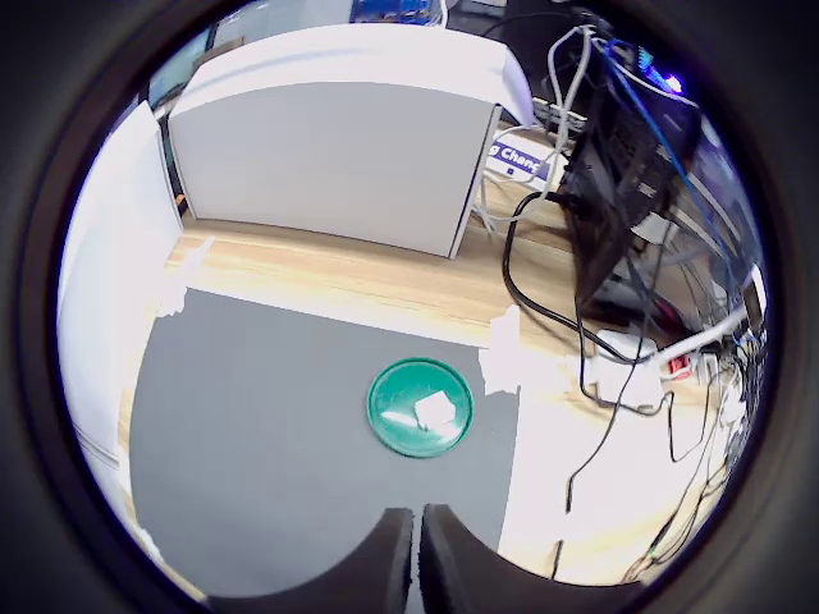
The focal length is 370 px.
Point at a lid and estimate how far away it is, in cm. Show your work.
Position in the image: (396, 394)
Edge pixels: (367, 408), (472, 408)
Size in the image = 472 − 367 = 105 px
Physical size ≈ 8.6 cm
Depth = focal length × physical size ÷ size in the image = 370 × 8.6 ÷ 105 = 30.3 cm
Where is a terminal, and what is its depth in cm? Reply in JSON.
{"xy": [435, 409], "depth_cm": 28.9}
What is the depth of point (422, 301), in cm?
34.5
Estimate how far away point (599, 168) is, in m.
0.302
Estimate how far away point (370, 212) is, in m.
0.334
